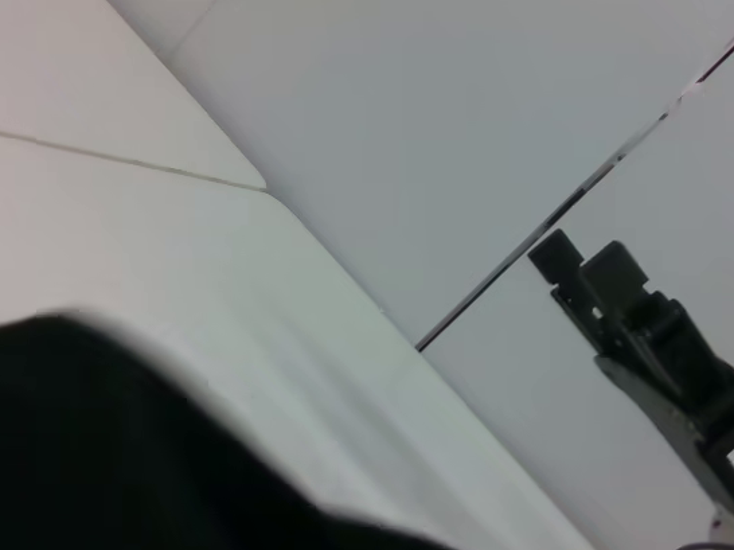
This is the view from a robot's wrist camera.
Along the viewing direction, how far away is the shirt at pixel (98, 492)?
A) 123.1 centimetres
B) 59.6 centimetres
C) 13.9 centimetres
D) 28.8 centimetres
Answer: D)
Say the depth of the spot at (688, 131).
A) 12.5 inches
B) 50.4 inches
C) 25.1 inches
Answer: C)
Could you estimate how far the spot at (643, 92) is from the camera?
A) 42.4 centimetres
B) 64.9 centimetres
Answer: B)
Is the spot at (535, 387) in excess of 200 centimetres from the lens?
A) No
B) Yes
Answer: A)
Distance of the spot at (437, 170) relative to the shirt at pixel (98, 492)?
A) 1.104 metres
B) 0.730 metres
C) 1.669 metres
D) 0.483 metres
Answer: D)
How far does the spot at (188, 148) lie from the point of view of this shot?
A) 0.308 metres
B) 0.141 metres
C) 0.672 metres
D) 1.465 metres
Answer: C)
